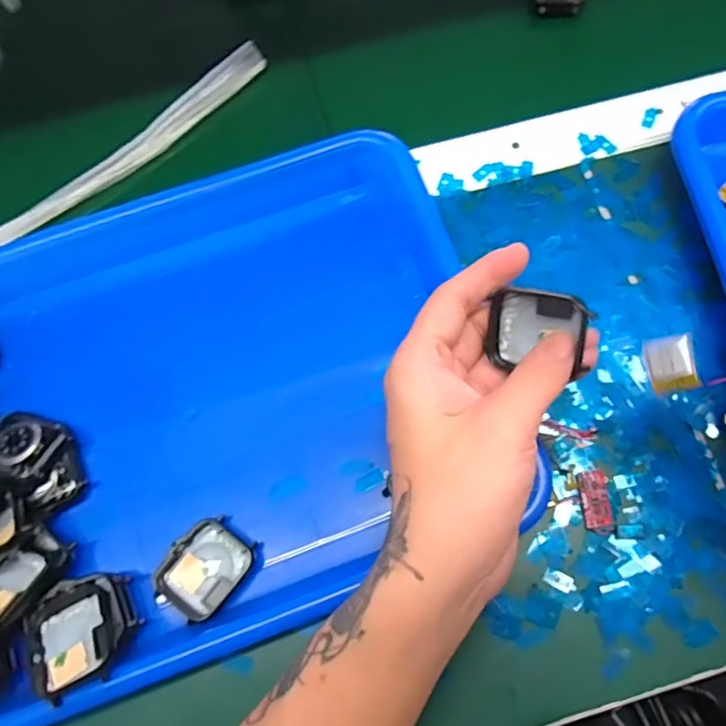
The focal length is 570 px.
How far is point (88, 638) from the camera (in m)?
0.27
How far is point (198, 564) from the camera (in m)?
0.29
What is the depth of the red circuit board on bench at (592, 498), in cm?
30.7
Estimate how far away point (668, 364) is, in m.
0.24
